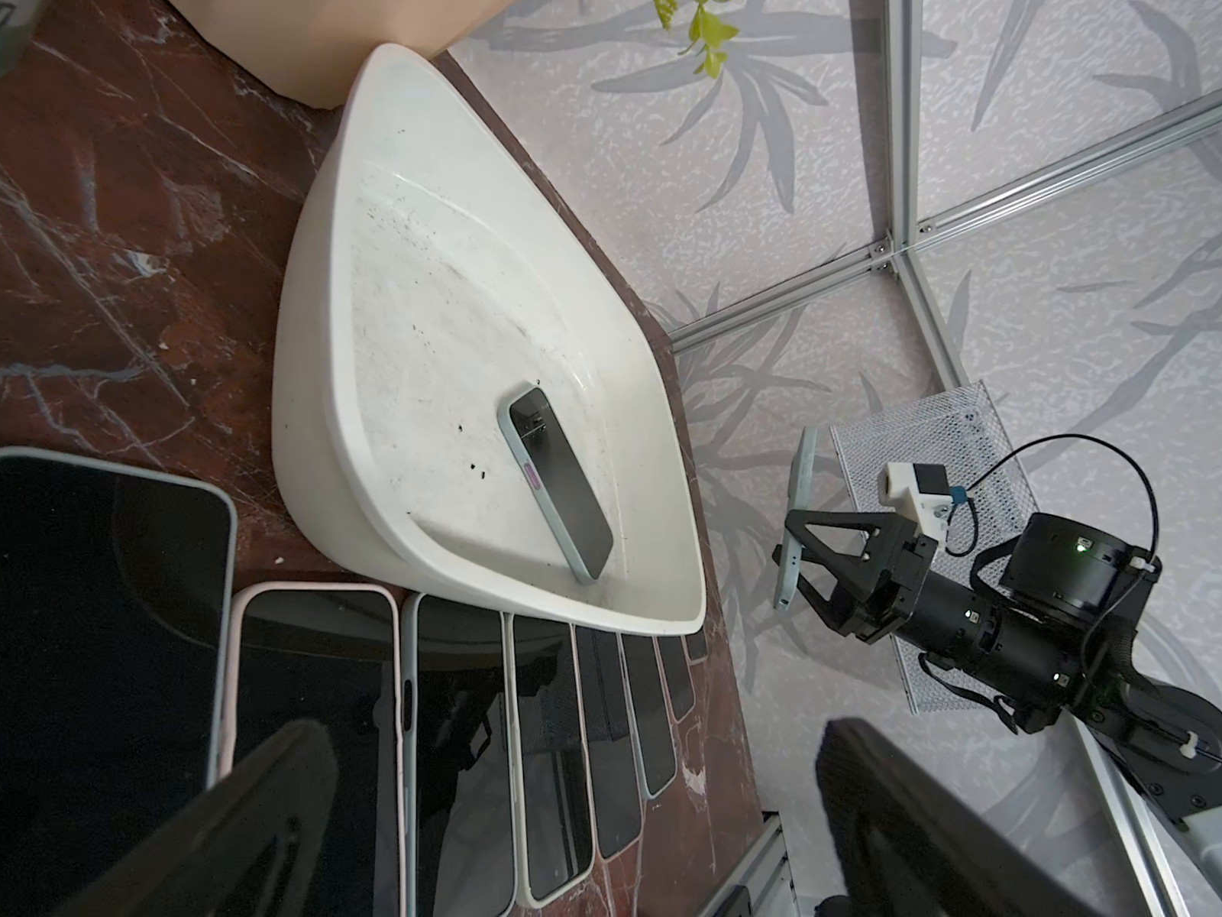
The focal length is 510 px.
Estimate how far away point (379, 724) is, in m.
0.23
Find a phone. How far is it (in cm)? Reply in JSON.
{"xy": [533, 431], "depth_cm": 39.6}
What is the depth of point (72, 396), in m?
0.17
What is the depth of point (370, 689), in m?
0.23
